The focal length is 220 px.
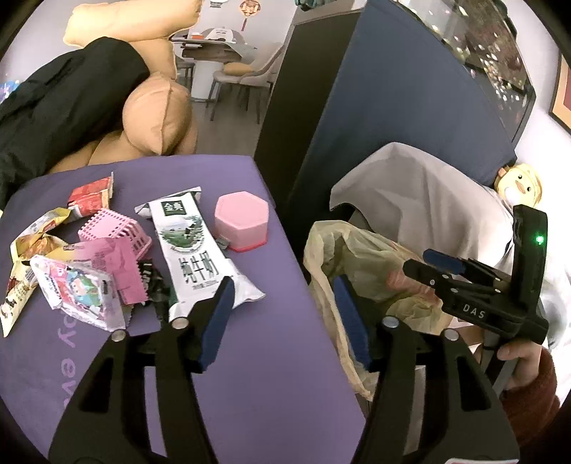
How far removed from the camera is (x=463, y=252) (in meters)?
0.237

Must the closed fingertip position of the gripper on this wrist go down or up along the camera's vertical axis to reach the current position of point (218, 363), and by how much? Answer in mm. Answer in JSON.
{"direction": "down", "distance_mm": 76}

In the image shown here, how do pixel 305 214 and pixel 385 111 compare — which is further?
pixel 305 214

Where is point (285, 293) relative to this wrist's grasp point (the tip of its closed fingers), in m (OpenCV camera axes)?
(0.002, 0.031, 0.084)

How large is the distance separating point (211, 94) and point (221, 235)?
246.2cm

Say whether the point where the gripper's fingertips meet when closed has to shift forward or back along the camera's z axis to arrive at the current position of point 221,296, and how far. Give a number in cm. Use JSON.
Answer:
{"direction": "back", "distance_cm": 3.5}

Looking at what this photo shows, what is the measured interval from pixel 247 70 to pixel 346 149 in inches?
71.58

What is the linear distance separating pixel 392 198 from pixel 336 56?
0.290 meters

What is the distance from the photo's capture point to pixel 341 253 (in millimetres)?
342

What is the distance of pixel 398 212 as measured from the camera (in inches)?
14.45

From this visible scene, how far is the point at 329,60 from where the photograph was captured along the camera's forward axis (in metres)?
0.312

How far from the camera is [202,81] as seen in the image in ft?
6.817

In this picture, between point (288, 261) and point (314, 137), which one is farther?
point (314, 137)

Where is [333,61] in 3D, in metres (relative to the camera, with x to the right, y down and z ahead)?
(0.089, -0.295, 0.300)

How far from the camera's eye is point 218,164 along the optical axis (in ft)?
1.144

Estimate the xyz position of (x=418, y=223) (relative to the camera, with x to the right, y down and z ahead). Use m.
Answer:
(0.231, -0.007, 0.322)

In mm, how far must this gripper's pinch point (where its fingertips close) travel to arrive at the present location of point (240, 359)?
87

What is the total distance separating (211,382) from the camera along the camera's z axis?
136mm

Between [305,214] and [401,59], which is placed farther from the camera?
[305,214]

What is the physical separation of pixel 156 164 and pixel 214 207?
0.485ft

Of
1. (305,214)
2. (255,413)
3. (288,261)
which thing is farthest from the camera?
(305,214)

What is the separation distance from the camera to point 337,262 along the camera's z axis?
1.156 feet

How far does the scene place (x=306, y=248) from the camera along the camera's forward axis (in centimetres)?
28.1

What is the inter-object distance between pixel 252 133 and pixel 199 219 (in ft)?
6.146

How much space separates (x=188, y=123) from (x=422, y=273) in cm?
49.9

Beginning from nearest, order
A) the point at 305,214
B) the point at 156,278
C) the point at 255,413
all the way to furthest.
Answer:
the point at 255,413, the point at 156,278, the point at 305,214

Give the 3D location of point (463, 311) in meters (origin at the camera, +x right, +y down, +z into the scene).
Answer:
(0.142, 0.066, 0.120)
